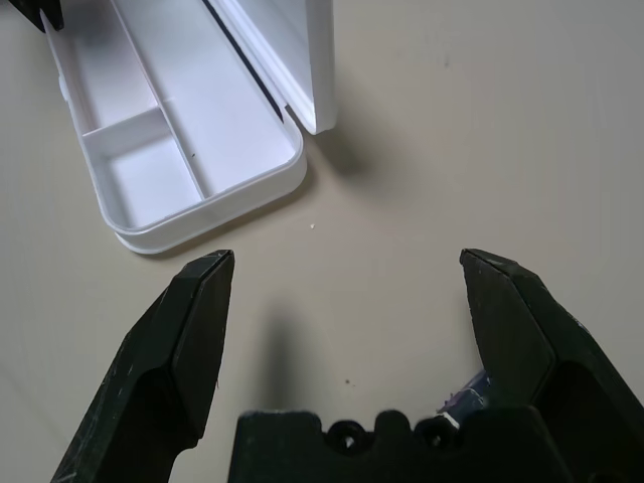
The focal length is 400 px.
> Guess how far the spot at (373,284) is from the lens. Tell me briefly.
Maybe 0.152 m.
> Quick one: depth of the spot at (453,100)? Tell me briefly.
About 0.194 m from the camera.
> From this vantage point, how far off is the spot at (75,255)? Tell me briefly.
Somewhere near 0.163 m.
> From the camera's viewpoint, is the spot at (95,360) closer in than the spot at (447,446)? Reply YES or NO.
NO
> Give the depth of the spot at (571,157) relative to the camera. Tell me briefly.
It's about 0.173 m away.
